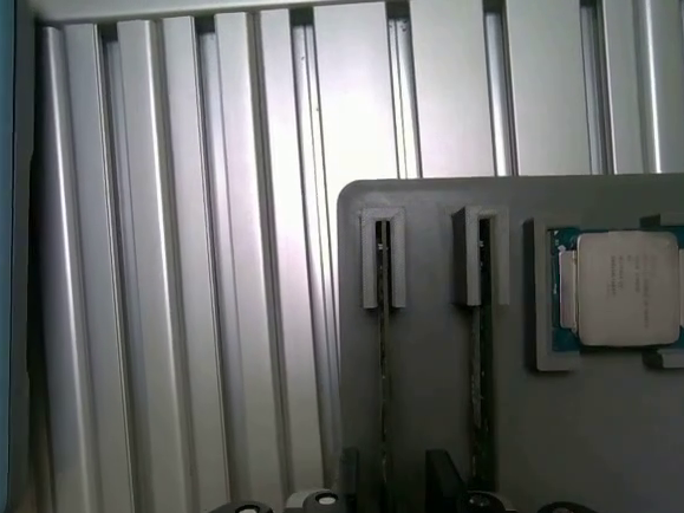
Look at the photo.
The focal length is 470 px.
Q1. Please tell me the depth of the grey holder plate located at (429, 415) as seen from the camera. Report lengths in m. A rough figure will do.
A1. 0.18 m

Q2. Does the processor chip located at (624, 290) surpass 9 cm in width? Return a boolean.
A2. False

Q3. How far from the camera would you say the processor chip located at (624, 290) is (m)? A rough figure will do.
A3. 0.17 m

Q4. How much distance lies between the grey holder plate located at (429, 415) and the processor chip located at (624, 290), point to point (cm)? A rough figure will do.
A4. 9 cm

